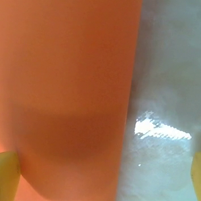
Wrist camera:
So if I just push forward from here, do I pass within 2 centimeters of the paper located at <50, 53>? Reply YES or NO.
NO

